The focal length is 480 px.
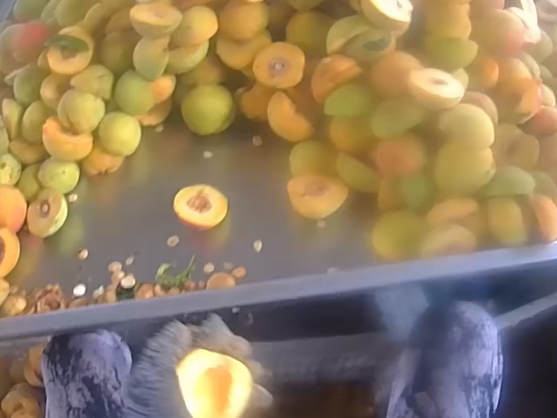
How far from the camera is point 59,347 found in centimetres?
47.5

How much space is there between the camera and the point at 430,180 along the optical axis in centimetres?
49.4

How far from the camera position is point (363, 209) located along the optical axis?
0.57 metres

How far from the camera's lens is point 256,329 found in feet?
2.89

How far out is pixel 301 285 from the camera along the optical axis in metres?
0.45

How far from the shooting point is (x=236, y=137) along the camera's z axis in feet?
2.06

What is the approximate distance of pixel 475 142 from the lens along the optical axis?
1.551ft

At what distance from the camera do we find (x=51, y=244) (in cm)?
56.9

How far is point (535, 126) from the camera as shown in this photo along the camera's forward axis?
1.646ft
